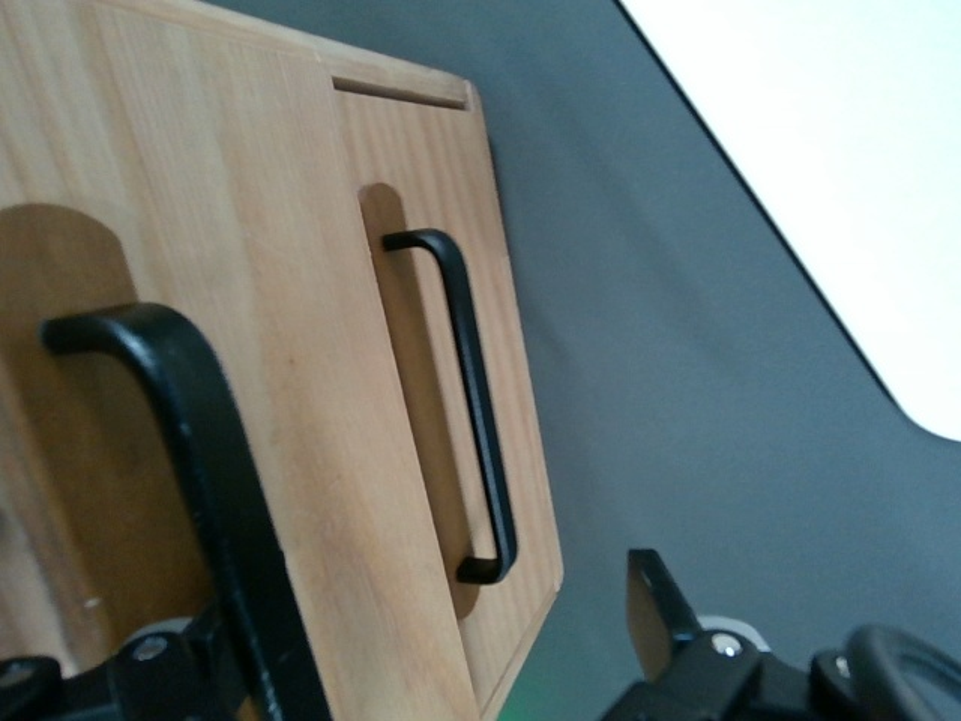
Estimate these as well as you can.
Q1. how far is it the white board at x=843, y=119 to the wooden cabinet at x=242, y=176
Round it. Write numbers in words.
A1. twenty-seven centimetres

